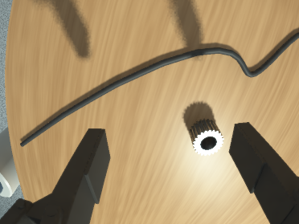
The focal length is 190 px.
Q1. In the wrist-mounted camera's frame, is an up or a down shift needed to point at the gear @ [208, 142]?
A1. Down

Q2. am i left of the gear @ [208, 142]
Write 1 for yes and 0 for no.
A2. 1

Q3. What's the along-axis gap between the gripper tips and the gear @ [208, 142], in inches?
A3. 2 inches

